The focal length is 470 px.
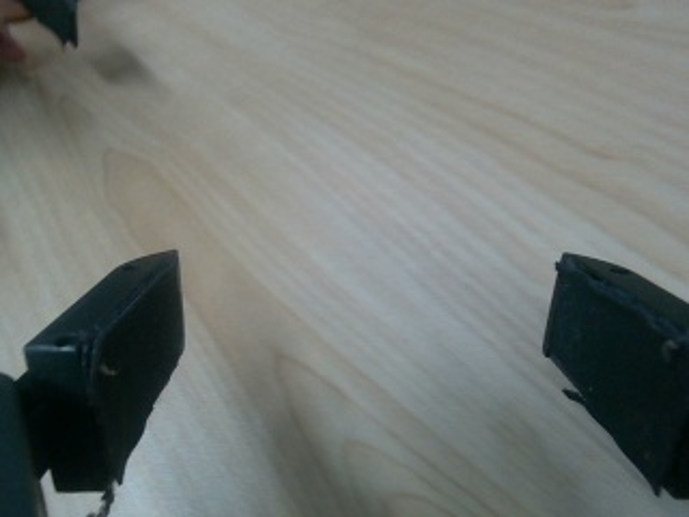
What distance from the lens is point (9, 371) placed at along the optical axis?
134 mm

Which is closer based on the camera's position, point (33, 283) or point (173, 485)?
point (173, 485)

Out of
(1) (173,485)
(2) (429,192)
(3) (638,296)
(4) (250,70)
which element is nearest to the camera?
(3) (638,296)

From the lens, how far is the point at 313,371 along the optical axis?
12.9 centimetres

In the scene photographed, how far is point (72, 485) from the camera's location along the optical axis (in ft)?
0.210

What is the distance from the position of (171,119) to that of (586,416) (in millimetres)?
190

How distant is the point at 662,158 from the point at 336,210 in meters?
0.111

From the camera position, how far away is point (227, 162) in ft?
0.603

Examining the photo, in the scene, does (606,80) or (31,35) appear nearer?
(606,80)

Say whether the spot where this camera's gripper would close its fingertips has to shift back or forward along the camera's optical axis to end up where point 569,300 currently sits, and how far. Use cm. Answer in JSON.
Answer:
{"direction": "back", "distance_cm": 2.4}

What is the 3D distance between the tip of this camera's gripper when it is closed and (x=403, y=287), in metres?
0.033

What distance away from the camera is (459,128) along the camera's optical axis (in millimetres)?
182

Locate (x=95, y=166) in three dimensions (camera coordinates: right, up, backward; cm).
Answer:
(-10.4, 3.9, -19.0)

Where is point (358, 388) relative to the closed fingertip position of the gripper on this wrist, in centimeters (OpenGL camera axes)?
(0.1, -2.8, -1.3)

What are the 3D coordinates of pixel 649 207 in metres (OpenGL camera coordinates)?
(0.095, 0.016, -0.151)

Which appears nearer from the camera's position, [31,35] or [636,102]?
[636,102]

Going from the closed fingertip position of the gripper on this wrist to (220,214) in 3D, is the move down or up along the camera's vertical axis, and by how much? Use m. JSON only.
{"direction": "up", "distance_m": 0.022}

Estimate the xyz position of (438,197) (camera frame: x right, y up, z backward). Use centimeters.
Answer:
(3.2, 2.1, -16.3)

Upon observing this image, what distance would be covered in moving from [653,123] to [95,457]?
197 millimetres

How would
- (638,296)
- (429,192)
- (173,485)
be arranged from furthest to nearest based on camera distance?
(429,192) → (173,485) → (638,296)

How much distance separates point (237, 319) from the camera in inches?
5.55

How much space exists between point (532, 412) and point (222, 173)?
133mm

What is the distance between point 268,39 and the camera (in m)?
0.236

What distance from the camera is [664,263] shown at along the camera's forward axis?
0.139m

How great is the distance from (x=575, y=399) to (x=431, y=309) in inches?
1.66

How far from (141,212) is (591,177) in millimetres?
160

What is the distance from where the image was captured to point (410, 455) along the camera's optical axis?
11.4 cm
